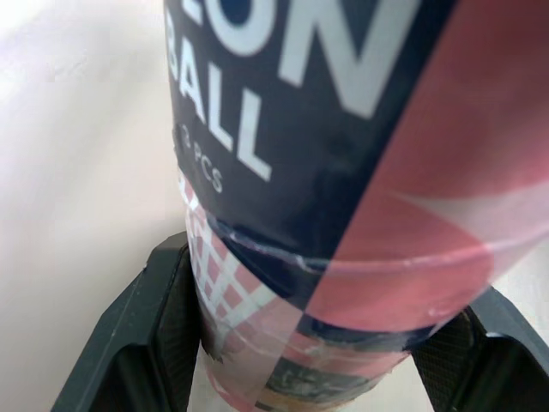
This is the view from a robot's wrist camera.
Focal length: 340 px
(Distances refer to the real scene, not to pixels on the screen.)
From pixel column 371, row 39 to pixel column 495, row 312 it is 56 mm.
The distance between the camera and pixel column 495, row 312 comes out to 62 mm.
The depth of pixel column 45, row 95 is 134 mm.
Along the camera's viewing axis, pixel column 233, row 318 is 61 mm out.
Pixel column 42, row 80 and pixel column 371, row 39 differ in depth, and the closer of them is pixel column 371, row 39.
